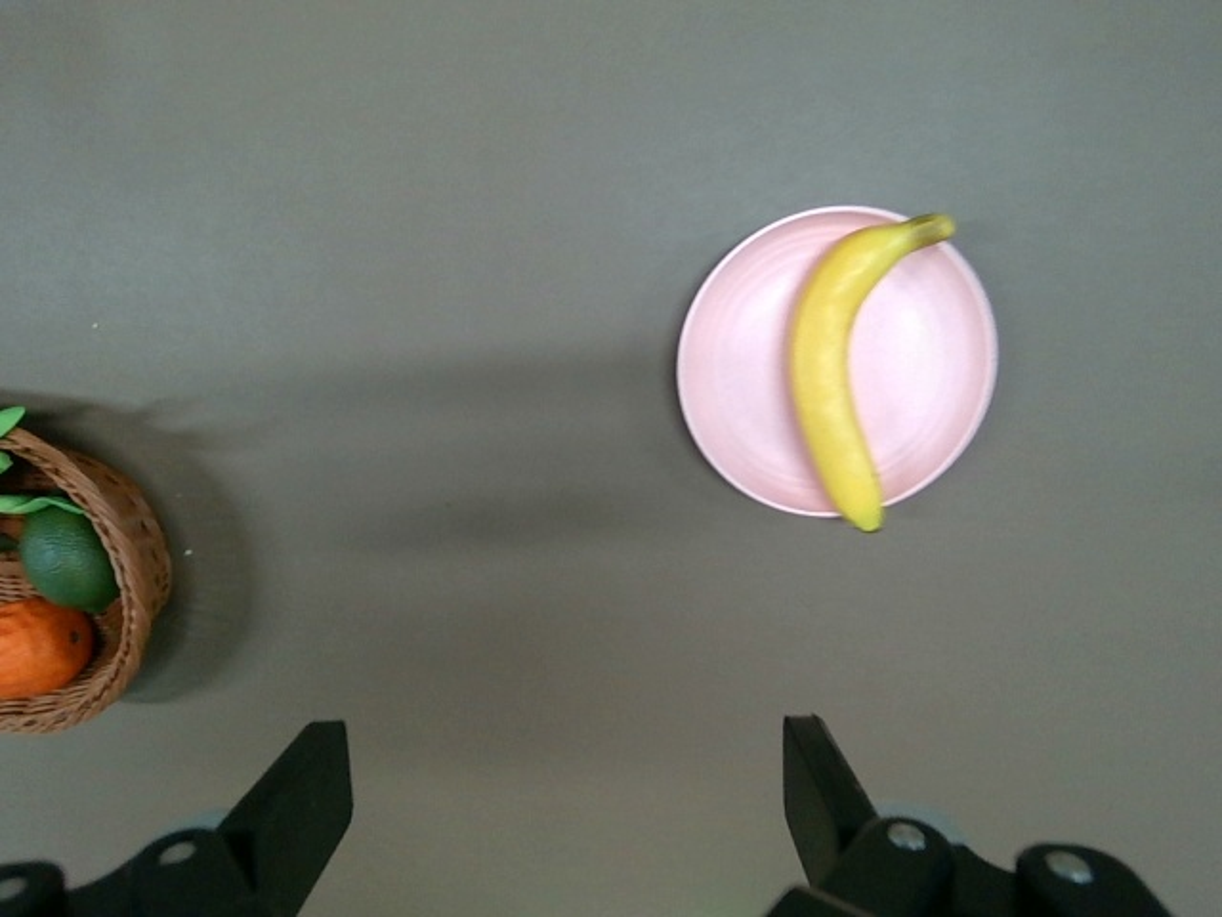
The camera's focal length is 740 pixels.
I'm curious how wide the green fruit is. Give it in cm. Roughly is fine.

Approximately 5 centimeters.

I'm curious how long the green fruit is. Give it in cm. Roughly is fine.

Approximately 7 centimeters.

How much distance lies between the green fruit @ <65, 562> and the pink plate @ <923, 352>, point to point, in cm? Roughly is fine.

Approximately 58 centimeters.

